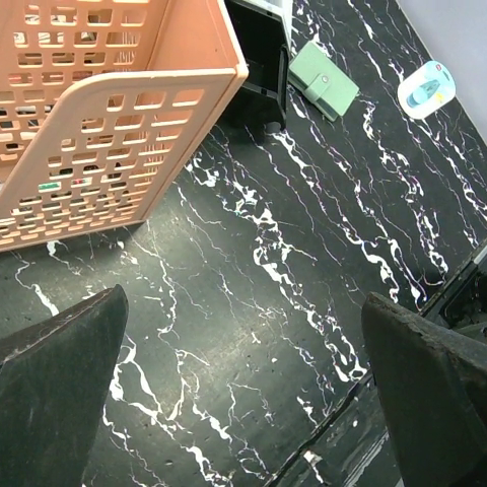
object width the card holder - 106 millimeters
farther object (the organiser | the card holder) - The card holder
the black-and-white tray z-depth - 514 millimeters
